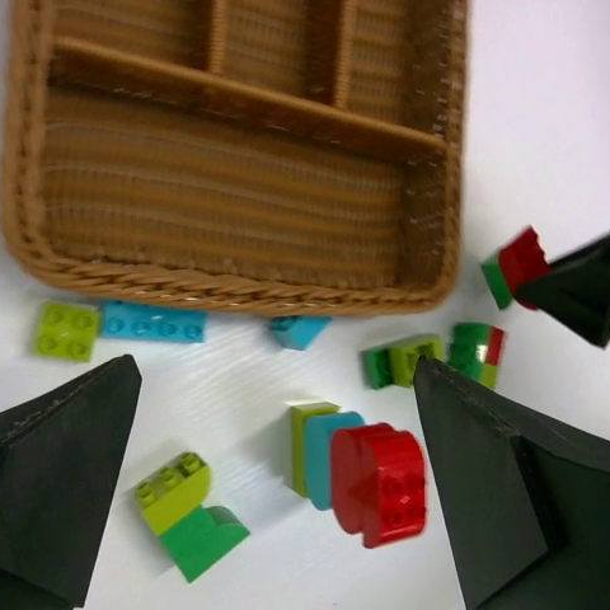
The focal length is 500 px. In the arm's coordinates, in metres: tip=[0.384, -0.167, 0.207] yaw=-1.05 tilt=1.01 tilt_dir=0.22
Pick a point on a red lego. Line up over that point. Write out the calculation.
Red lego: pixel (378, 463)
Going straight down, the gripper lands at: (158, 356)
Gap right in the picture ≈ 0.098 m
Gap up in the picture ≈ -0.058 m
Picture right, in the arm's axes = (cos(yaw), sin(yaw)) = (cos(-1.05), sin(-1.05)) = (0.498, -0.867)
Picture up, in the arm's axes = (-sin(yaw), cos(yaw)) = (0.867, 0.498)
Move = gap right * picture right + gap up * picture up = 0.098 * (0.498, -0.867) + (-0.058) * (0.867, 0.498) = (-0.001, -0.114) m
Goal = tip + move = (0.384, -0.167) + (-0.001, -0.114) = (0.383, -0.281) m
Length of the move = sqrt((-0.001)^2 + (-0.114)^2) = 0.114 m
Lined up already (within 0.02 m)? 0.114 >= 0.02, so no
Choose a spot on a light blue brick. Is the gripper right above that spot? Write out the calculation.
Light blue brick: pixel (319, 428)
Going straight down, the gripper lands at: (158, 356)
Gap right in the picture ≈ 0.098 m
Gap up in the picture ≈ -0.050 m
Picture right, in the arm's axes = (cos(yaw), sin(yaw)) = (cos(-1.05), sin(-1.05)) = (0.498, -0.867)
Picture up, in the arm's axes = (-sin(yaw), cos(yaw)) = (0.867, 0.498)
Move = gap right * picture right + gap up * picture up = 0.098 * (0.498, -0.867) + (-0.050) * (0.867, 0.498) = (0.005, -0.110) m
Goal = tip + move = (0.384, -0.167) + (0.005, -0.110) = (0.389, -0.277) m
Length of the move = sqrt(0.005^2 + (-0.110)^2) = 0.110 m
Lined up (within 0.02 m)? 0.110 >= 0.02, so no
